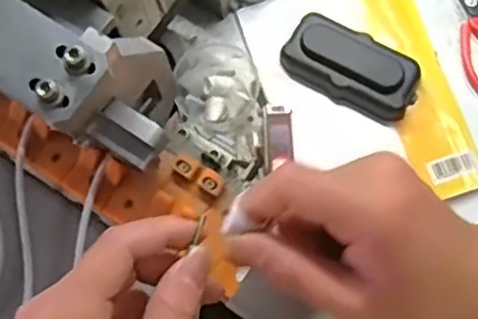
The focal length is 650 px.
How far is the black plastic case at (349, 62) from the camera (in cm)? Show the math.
Edge pixels: (290, 35), (413, 103)
Physical size: about 11.1 cm
Size in pixels = sqrt((413 - 290)^2 + (103 - 35)^2) = 141 px
Depth = focal length * physical size / size in pixels = 650 * 11.1 / 141 = 51.2 cm
